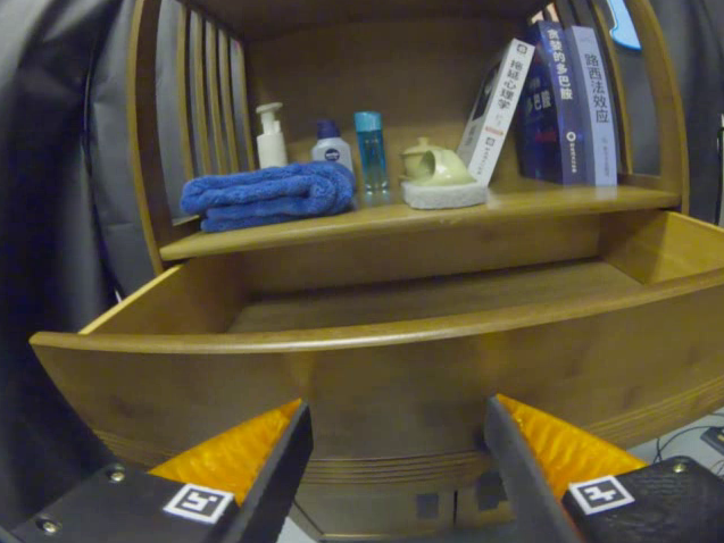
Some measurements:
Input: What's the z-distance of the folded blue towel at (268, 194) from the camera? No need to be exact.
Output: That's 346 mm.
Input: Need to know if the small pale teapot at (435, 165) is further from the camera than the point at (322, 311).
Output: no
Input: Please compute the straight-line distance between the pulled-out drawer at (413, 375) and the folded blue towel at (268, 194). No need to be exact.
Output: Somewhere around 267 mm.
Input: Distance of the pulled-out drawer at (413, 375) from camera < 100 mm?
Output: no
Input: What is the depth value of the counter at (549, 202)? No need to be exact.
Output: Maybe 303 mm.
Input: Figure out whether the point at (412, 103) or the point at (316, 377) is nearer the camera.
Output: The nearer one is the point at (316, 377).
